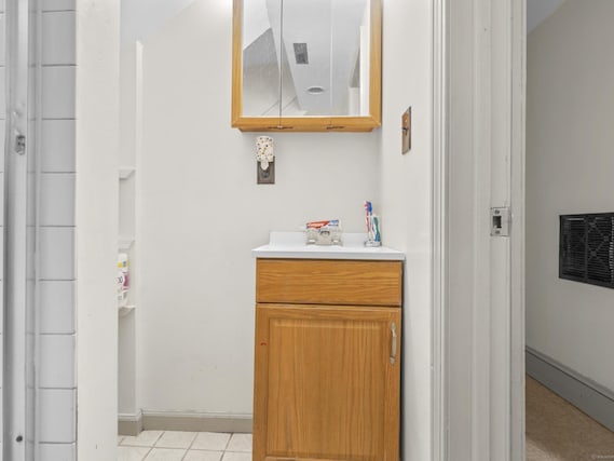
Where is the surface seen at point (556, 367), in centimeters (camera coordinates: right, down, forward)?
(131, 72, 218)

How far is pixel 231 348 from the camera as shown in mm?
1925

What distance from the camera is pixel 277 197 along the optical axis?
6.27 feet

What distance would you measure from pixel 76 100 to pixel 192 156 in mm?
1024

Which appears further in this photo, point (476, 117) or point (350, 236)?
point (350, 236)

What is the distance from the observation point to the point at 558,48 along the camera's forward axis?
2224 mm

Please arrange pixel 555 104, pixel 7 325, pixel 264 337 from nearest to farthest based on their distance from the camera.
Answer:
pixel 7 325
pixel 264 337
pixel 555 104

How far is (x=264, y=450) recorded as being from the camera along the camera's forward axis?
57.2 inches

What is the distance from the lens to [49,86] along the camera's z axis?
0.88 metres

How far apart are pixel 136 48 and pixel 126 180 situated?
58cm

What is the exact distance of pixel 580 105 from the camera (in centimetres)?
205

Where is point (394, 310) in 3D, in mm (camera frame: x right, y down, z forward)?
(300, 274, 1420)

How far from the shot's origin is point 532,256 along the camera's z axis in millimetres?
2442

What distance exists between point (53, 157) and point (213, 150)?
1053mm

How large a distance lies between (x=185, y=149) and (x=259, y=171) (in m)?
0.36

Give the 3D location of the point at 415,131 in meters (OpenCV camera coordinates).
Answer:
(0.32, -0.29, 1.20)

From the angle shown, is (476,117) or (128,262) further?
(128,262)

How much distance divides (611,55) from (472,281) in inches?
65.3

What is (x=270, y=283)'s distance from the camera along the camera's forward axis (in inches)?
57.7

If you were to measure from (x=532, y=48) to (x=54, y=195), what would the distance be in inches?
106

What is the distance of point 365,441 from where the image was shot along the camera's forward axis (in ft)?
4.69

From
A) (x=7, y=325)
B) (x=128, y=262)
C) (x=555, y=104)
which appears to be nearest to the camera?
(x=7, y=325)

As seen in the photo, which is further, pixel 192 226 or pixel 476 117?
pixel 192 226
